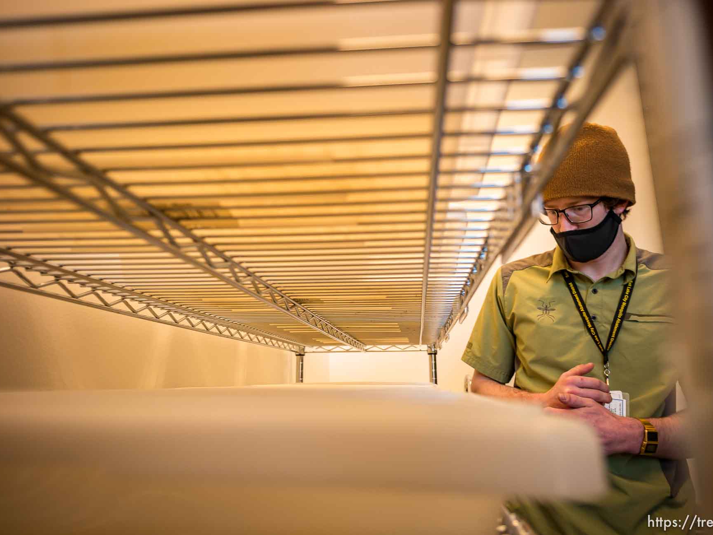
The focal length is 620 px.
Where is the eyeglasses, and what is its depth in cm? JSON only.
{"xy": [569, 214], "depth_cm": 139.4}
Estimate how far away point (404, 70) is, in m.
0.821
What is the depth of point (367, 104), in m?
0.882
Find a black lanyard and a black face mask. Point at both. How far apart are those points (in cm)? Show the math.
Black lanyard: pixel (588, 317), depth ≈ 143.6 cm
Black face mask: pixel (589, 238), depth ≈ 137.5 cm
Difference across the image ≈ 18.0 cm
Depth difference = 143.6 − 137.5 = 6.1 cm
Distance = √(difference across the image² + depth difference²) = √(18.0² + 6.1²) = 19.0 cm
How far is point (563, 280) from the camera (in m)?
1.524
